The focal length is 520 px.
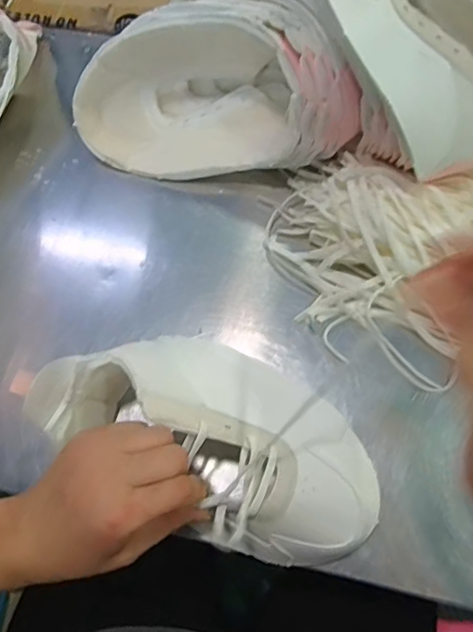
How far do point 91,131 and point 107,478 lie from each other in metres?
0.35

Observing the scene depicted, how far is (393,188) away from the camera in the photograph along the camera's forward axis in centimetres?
43.8

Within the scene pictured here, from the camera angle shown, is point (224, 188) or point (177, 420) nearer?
point (177, 420)

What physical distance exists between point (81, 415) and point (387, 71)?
34.0cm

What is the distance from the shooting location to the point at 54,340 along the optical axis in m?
0.45

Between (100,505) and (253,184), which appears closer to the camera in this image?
(100,505)

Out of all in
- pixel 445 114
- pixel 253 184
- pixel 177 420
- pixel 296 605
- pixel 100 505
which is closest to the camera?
pixel 100 505

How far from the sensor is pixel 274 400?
1.255 feet

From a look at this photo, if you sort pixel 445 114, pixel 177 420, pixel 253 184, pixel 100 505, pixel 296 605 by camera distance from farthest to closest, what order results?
pixel 296 605
pixel 253 184
pixel 445 114
pixel 177 420
pixel 100 505

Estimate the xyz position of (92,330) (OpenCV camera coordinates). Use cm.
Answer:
(-12.9, 1.2, 46.2)

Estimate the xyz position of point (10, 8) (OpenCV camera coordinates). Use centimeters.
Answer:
(-26.6, -36.2, 58.4)

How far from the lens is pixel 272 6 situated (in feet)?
1.34

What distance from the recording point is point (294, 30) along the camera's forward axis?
0.40 meters

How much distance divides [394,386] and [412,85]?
233 mm

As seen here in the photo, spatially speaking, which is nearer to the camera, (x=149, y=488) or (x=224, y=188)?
(x=149, y=488)

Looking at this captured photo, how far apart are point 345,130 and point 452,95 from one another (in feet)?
0.30

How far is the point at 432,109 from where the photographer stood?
1.251ft

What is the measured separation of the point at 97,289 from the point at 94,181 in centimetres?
12.2

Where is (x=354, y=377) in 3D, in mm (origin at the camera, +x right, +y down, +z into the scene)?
(98, 50, 430)

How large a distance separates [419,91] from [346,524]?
1.037 feet

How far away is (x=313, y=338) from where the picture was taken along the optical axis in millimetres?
444

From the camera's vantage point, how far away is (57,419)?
362mm

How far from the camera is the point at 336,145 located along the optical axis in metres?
0.46
